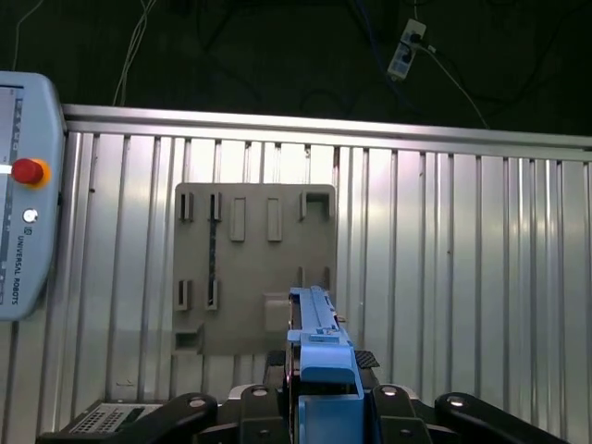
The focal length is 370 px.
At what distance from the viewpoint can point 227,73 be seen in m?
1.350

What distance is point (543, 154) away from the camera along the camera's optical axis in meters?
0.513

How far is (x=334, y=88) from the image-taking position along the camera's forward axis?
1.362 meters

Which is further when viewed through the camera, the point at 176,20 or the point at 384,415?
the point at 176,20

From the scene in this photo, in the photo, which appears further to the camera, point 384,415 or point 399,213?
point 399,213

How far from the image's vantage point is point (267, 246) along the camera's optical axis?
1.540 feet

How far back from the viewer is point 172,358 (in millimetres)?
465

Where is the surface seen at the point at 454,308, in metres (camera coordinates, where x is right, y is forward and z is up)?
(0.216, 0.491, -0.109)

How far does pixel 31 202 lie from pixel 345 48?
1248 mm

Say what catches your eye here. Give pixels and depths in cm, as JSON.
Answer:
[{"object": "power strip", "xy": [405, 50], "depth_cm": 137.5}]

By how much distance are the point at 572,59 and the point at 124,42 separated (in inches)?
68.18

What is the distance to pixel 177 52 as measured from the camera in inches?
53.18

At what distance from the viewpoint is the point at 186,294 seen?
443mm

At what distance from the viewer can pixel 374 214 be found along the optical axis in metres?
0.496

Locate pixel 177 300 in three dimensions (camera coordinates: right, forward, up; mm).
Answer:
(-142, 442, -88)

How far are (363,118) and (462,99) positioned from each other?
39.6cm

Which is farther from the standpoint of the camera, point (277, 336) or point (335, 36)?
point (335, 36)

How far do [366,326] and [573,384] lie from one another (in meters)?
0.294
